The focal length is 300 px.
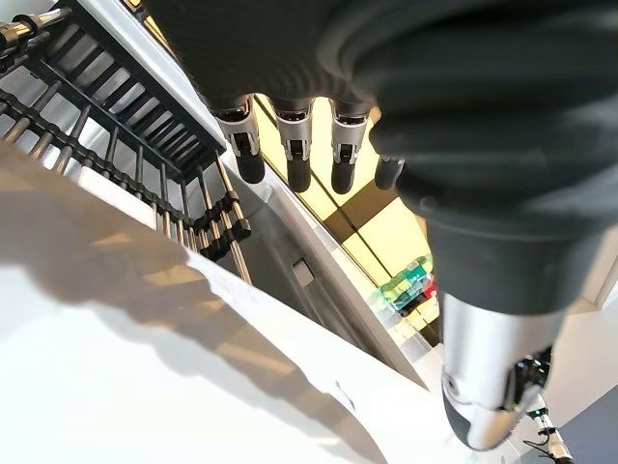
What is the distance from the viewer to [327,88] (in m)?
0.081

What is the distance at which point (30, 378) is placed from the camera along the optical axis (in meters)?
0.081

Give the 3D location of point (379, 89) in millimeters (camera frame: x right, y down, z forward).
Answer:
(14, -34, 65)

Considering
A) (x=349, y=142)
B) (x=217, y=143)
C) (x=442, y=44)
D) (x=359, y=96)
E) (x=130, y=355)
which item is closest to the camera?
(x=442, y=44)

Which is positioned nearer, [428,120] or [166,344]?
[428,120]

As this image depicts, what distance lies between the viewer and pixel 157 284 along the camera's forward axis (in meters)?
0.131

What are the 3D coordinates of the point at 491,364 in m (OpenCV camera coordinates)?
(0.057, 0.038, 0.099)

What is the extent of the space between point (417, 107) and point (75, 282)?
0.123 metres

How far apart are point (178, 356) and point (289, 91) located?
0.330ft

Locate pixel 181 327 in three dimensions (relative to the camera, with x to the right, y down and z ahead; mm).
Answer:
(-55, 32, 124)

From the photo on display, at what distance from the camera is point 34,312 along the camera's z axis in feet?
0.300

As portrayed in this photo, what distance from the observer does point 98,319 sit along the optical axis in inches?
4.10

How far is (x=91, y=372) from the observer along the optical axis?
9.2cm

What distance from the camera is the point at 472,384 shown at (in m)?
0.117

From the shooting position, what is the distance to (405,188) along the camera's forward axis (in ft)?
0.259

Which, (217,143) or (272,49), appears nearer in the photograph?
(272,49)

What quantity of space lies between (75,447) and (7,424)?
0.054 feet

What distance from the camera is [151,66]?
0.427 metres

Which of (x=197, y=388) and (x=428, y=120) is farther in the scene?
(x=197, y=388)

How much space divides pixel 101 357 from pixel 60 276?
3.3 centimetres

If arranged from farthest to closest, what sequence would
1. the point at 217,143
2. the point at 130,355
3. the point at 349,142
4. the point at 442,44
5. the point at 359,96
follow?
the point at 217,143 > the point at 349,142 > the point at 130,355 > the point at 359,96 > the point at 442,44

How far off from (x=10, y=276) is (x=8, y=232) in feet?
0.064

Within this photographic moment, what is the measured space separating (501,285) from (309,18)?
7.5cm
